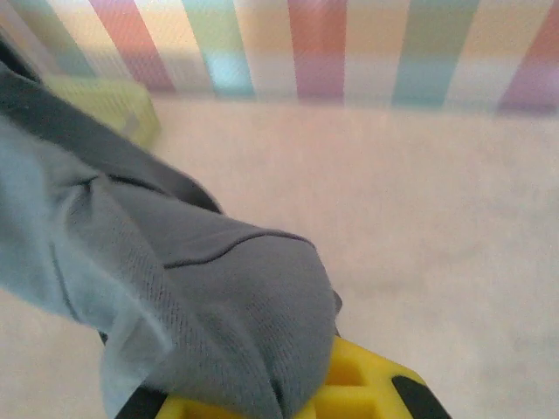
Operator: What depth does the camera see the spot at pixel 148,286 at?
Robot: 7.3 cm
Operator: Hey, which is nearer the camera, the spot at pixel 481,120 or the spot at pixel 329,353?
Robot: The spot at pixel 329,353
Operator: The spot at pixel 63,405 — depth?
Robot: 43.2 cm
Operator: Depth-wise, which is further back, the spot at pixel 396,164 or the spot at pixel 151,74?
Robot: The spot at pixel 151,74
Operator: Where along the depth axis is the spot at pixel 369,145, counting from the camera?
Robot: 56.9 cm
